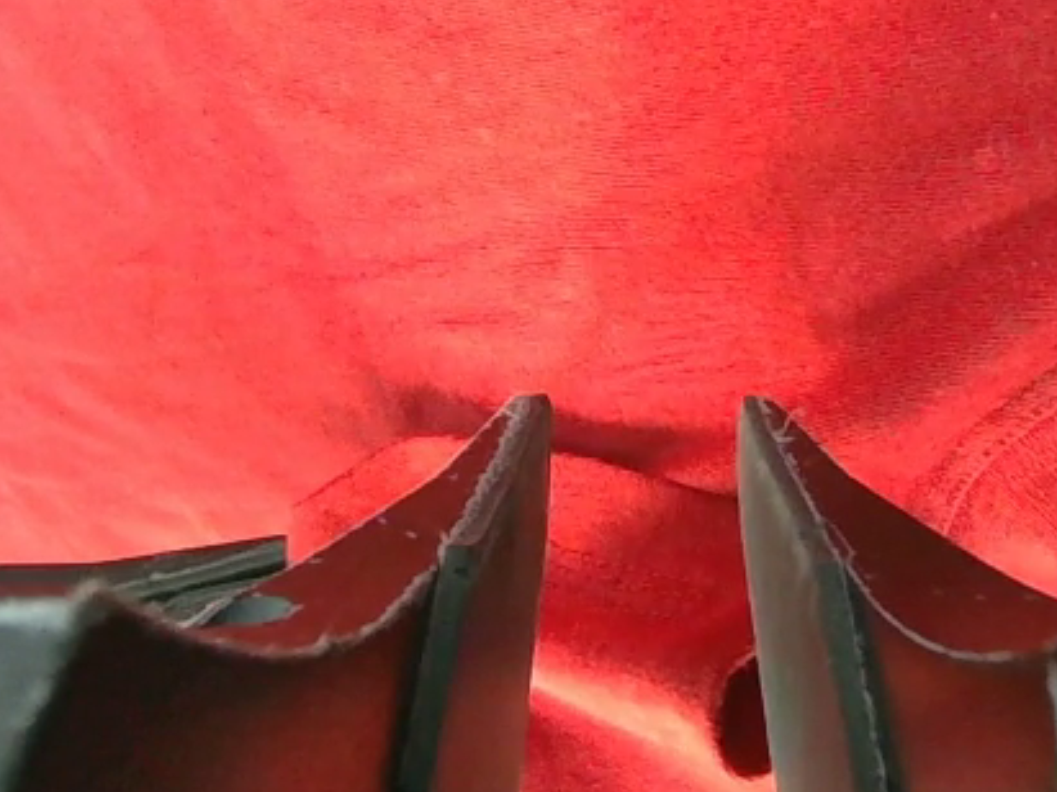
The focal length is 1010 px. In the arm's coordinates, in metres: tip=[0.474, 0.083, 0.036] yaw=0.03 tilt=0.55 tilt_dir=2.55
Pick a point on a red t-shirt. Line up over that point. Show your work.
Red t-shirt: at (348, 52)
Spot straight below the gripper: (706, 332)
Offset right in the image ≈ -0.067 m
Offset up in the image ≈ 0.039 m
Image right, in the arm's axes = (cos(yaw), sin(yaw)) = (cos(0.03), sin(0.03)) = (1.000, 0.030)
Image up, in the arm's axes = (-sin(yaw), cos(yaw)) = (-0.030, 1.000)
Move = offset right × image right + offset up × image up = -0.067 × (1.000, 0.030) + 0.039 × (-0.030, 1.000) = (-0.068, 0.037) m
Target = tip + move = (0.474, 0.083) + (-0.068, 0.037) = (0.406, 0.120) m
Length of the move = √((-0.068)² + 0.037²) = 0.077 m
Lined up before moving (within 0.02 m)? 0.077 ≥ 0.02, so no
